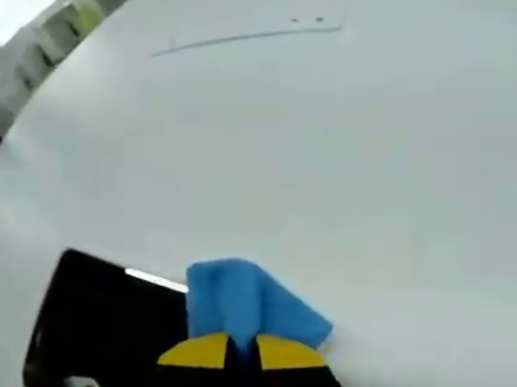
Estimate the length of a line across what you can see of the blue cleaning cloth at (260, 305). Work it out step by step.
Actual span ≈ 5.6 cm
Edges: (187, 305), (308, 305)
Span in pixels = 308 − 187 = 121 px
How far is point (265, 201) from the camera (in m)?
0.213
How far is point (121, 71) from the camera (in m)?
0.441
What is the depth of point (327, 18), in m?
0.320
